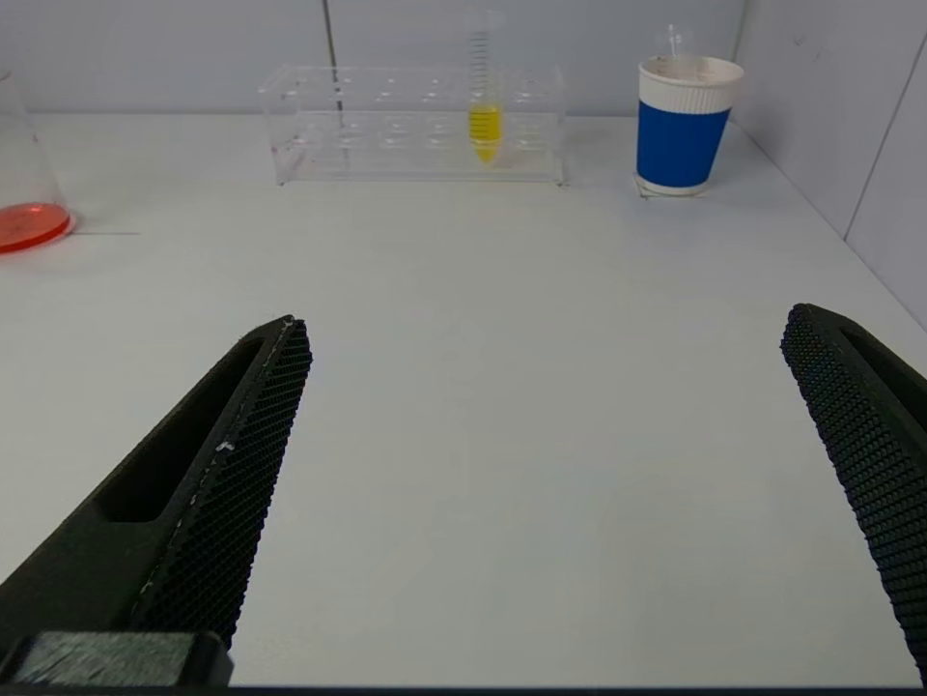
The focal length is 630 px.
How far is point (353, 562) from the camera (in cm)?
24.1
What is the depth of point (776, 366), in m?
0.337
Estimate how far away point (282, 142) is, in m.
0.509
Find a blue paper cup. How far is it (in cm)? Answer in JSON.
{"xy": [688, 83], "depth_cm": 44.1}
